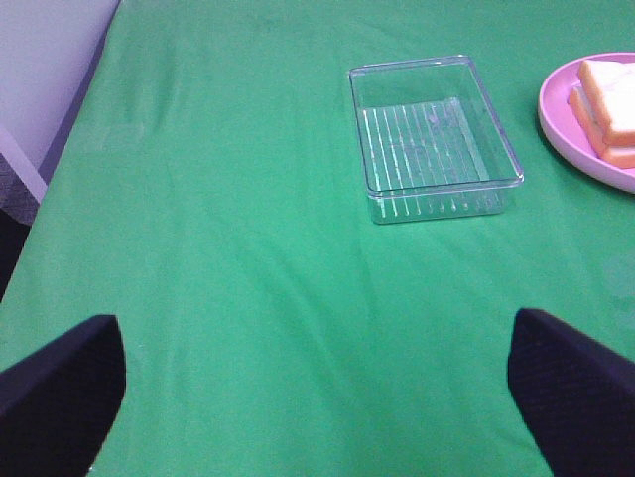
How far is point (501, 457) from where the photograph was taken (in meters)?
0.322

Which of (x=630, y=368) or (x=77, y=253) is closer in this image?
(x=630, y=368)

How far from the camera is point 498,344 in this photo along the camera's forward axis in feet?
1.221

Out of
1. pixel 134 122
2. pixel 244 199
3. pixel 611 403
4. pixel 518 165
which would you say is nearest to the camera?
pixel 611 403

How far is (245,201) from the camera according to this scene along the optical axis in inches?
19.11

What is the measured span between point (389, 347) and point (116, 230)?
280mm

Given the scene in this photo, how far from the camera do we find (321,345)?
38.1cm

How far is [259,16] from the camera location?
0.721 m

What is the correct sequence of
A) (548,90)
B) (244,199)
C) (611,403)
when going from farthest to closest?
(548,90)
(244,199)
(611,403)

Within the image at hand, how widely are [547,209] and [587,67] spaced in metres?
0.174

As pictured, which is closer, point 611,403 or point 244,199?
point 611,403

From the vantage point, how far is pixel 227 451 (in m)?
0.337

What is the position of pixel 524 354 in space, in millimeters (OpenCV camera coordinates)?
(48, 32, 114)

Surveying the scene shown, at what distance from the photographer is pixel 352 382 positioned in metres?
0.361

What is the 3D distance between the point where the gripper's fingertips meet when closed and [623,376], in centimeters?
6.4

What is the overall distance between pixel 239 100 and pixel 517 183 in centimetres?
33.4

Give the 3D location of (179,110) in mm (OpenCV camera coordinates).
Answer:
(-163, -127, 588)

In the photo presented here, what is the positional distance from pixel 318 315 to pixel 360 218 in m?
0.109

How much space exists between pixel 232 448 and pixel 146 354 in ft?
0.341

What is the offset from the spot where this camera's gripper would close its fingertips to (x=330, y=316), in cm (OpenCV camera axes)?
(1.3, 4.9, 27.6)

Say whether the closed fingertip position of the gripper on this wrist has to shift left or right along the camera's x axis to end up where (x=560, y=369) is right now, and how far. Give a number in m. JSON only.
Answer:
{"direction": "right", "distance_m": 0.050}

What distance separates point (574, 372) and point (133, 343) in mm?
365

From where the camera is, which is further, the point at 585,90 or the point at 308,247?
the point at 585,90

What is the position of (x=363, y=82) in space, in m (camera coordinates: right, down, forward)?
(0.054, -0.151, 0.553)

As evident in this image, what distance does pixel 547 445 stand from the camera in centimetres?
10.6

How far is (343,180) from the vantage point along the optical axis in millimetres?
495

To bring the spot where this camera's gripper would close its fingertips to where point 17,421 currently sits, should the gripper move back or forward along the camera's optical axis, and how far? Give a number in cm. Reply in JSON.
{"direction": "back", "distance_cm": 4.1}
